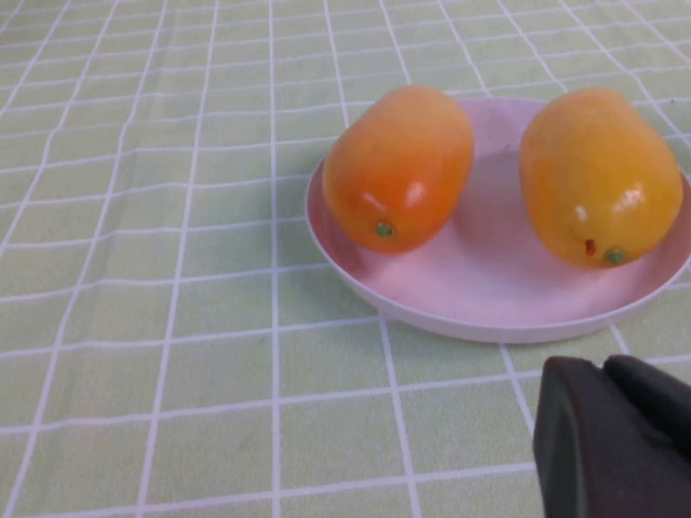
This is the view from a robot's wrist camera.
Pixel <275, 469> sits 242 millimetres from the camera.
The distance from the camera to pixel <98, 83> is 494 millimetres.
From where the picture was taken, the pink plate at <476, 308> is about 290 millimetres away.
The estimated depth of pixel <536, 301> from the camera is 292 millimetres.
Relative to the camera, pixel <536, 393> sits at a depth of 257 millimetres.
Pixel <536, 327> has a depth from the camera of 261 millimetres.
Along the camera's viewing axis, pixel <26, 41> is 565 millimetres out.
